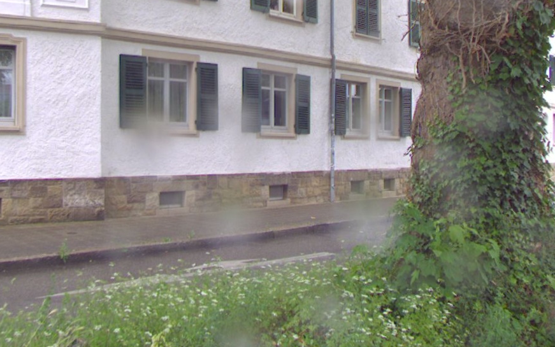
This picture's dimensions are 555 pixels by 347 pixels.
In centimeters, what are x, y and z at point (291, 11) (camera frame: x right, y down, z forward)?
(35, -415, 1679)

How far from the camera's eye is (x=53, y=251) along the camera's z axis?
912 centimetres

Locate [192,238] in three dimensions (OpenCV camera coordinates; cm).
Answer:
(-146, 106, 1070)

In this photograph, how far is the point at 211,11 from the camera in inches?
574

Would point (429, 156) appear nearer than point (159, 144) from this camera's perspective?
Yes

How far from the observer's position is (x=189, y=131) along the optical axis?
46.6 feet

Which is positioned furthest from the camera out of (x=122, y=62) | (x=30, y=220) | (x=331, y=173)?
(x=331, y=173)

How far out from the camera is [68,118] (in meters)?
12.2

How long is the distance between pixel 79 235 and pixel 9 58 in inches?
160

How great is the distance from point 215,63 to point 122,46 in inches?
93.3

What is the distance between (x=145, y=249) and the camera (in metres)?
10.0

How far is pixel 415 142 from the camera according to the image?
522 centimetres

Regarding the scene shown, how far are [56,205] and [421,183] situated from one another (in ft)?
29.1

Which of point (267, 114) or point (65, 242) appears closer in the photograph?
point (65, 242)

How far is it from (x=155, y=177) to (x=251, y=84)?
138 inches

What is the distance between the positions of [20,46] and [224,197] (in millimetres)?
5714

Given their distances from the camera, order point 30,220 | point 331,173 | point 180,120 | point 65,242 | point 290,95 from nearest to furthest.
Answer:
point 65,242 < point 30,220 < point 180,120 < point 290,95 < point 331,173

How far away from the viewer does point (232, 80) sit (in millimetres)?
15085

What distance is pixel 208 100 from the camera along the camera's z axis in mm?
14521

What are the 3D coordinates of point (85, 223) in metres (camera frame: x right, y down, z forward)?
(-3.72, 0.92, 11.99)

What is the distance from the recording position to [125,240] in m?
10.2

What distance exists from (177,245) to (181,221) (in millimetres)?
1987

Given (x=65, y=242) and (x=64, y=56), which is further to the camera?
(x=64, y=56)
